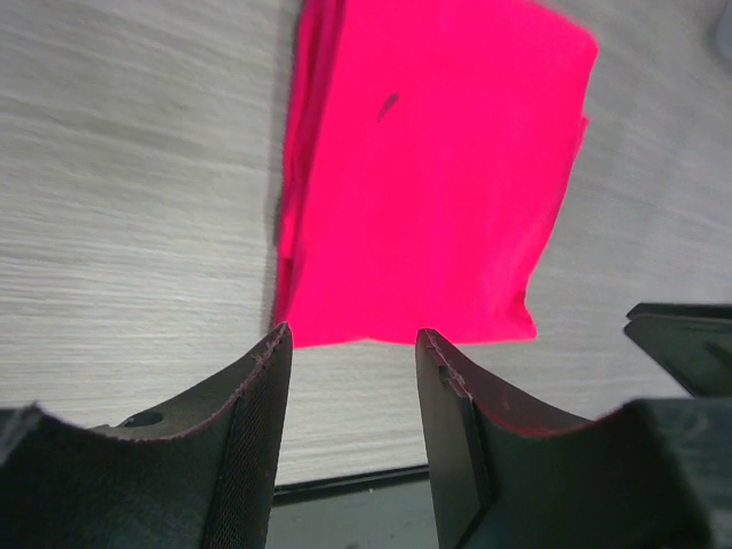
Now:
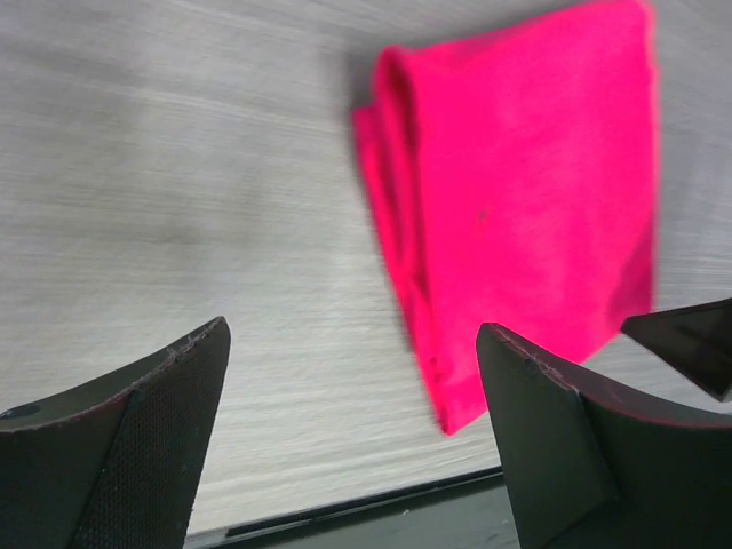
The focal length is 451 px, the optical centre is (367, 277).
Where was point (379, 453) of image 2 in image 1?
[355, 443]
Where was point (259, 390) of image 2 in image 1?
hidden
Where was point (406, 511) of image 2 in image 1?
[371, 490]
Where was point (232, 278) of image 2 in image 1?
[261, 306]
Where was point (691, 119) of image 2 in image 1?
[643, 193]
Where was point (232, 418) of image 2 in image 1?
hidden
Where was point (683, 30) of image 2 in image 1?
[644, 123]
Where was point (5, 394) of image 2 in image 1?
[87, 382]
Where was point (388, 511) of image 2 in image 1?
[356, 489]
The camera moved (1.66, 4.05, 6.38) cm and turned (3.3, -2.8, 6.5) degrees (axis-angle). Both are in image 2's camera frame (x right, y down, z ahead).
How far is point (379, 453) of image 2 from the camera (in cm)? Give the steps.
In image 1: (355, 443)
Lens distortion: small
Without the rotation = (355, 443) rotated by (-3.3, 2.8, -6.5) degrees = (398, 472)
Shift in x = 398 - 379 = 19 px
Pixels from centre = 398 - 367 = 31 px
Depth = (focal length · move right - pixels from centre · move ahead) / shift = (451 · 1.66 - 31 · 6.38) / 19 = (748.66 - 197.78) / 19 = 550.88 / 19 = 29.0 cm
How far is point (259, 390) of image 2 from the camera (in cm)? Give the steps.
In image 1: hidden, so can't triangulate
Estimated depth ≈ 24.0 cm
